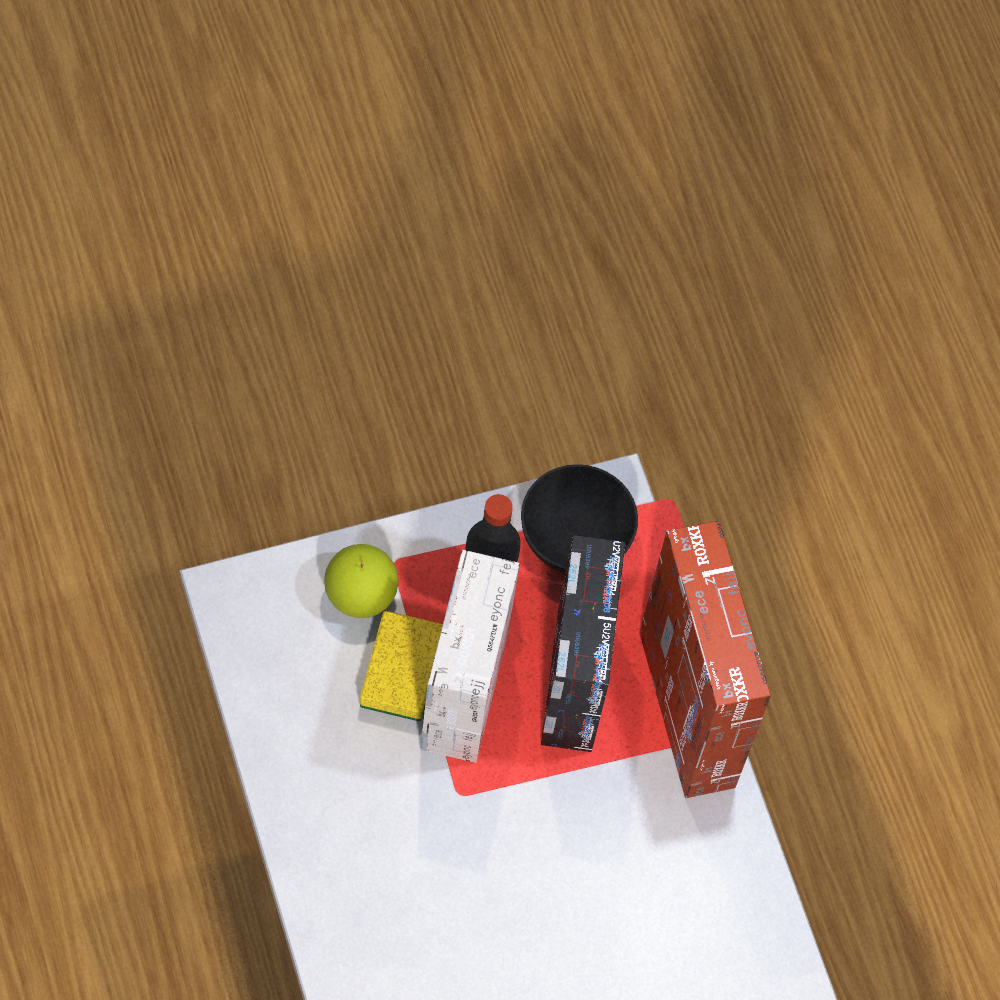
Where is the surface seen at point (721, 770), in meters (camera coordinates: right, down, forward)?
(0.241, 0.295, 3.332)

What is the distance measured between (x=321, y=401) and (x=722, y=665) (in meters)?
1.228

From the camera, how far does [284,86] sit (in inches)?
175.80

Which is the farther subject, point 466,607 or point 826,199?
point 826,199

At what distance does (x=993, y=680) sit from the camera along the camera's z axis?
13.553 feet

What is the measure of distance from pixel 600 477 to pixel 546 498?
0.067 meters

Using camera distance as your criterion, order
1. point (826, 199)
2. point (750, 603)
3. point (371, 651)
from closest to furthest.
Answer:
point (371, 651)
point (750, 603)
point (826, 199)

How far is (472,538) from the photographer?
334.1 cm

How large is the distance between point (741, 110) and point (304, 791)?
5.080 feet

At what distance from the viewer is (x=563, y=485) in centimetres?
351.6

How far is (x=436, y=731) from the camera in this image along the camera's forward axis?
3.335 meters

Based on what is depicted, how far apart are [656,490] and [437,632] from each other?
33.92 inches

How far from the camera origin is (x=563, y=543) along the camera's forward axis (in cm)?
351.1

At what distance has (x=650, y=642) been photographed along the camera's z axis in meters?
3.419

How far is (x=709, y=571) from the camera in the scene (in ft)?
10.513

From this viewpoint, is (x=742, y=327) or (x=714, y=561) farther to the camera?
(x=742, y=327)

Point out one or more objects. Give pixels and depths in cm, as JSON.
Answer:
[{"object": "bowl", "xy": [576, 511], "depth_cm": 352.8}, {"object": "box", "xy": [703, 659], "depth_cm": 316.2}]

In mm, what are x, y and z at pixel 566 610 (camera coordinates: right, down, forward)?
(71, 118, 3257)
